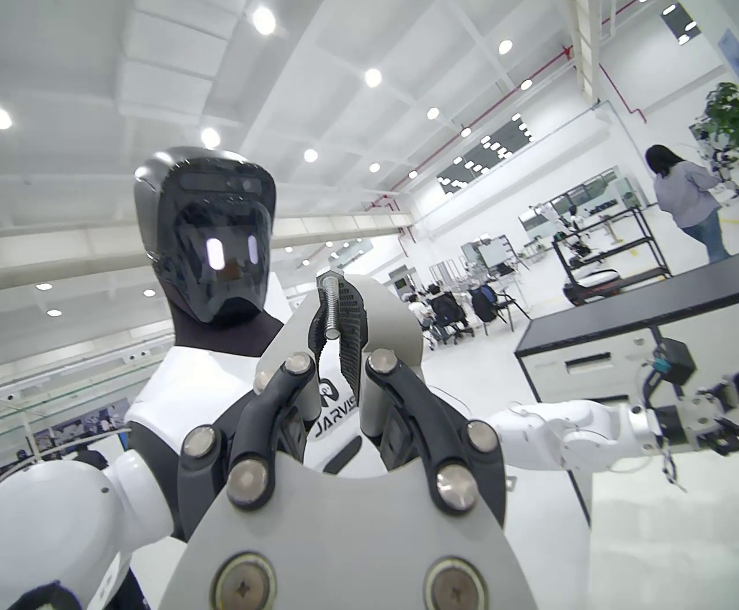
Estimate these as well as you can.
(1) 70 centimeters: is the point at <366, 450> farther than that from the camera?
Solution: No
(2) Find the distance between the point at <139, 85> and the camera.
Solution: 265 centimeters
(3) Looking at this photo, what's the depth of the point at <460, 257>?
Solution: 597 centimeters
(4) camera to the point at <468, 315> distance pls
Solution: 451 centimeters
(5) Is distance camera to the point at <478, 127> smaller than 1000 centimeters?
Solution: Yes
